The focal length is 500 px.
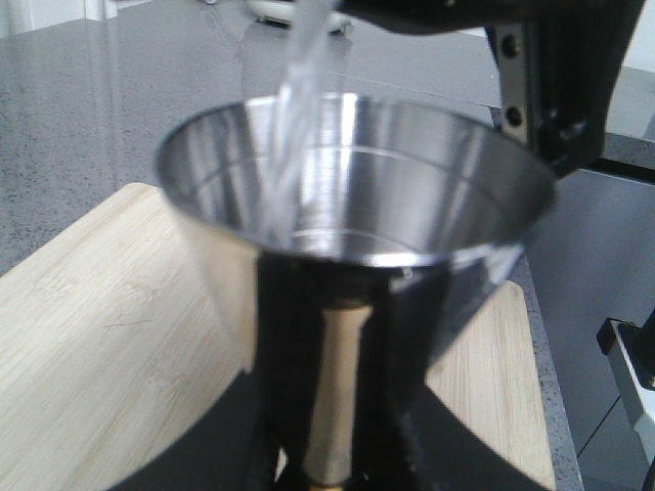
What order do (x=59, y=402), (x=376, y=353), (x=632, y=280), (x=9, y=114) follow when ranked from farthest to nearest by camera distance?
(x=632, y=280)
(x=9, y=114)
(x=59, y=402)
(x=376, y=353)

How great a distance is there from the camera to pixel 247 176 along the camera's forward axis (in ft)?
0.365

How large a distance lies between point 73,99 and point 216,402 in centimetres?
52.4

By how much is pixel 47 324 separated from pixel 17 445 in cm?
6.4

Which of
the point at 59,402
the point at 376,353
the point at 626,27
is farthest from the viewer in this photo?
the point at 59,402

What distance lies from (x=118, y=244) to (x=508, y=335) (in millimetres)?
233

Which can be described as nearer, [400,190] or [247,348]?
[247,348]

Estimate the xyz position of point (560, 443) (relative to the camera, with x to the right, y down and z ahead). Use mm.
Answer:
(115, 108, 252)

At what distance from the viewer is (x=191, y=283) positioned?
0.926ft

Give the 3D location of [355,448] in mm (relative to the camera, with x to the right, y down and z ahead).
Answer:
(4, 31, 71)

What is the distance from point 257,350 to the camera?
68 mm

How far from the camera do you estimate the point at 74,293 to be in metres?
0.261

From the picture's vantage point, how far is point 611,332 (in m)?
0.463

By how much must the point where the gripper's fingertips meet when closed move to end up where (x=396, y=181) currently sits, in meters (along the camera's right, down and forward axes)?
(0.017, -0.043, 0.004)

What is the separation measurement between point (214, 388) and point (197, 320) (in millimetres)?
44

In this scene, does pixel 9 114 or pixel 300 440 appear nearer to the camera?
pixel 300 440

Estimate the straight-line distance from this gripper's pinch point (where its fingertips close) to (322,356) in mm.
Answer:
57

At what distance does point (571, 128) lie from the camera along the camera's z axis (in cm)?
10.9

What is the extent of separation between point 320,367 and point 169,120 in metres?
0.495

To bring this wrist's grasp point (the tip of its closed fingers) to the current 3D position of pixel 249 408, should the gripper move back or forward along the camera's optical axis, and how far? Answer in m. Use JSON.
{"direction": "back", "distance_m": 0.039}

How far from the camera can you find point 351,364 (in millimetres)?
63

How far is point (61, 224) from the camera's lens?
1.110 feet

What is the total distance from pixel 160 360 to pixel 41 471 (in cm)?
6.2

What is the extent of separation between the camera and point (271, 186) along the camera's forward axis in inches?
4.70

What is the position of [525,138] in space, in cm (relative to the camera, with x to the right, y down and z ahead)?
(4.4, -1.9, 11.4)

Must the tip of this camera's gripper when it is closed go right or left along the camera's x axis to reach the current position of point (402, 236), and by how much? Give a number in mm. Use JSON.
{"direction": "right", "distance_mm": 19}

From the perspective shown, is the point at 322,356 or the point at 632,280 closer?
the point at 322,356
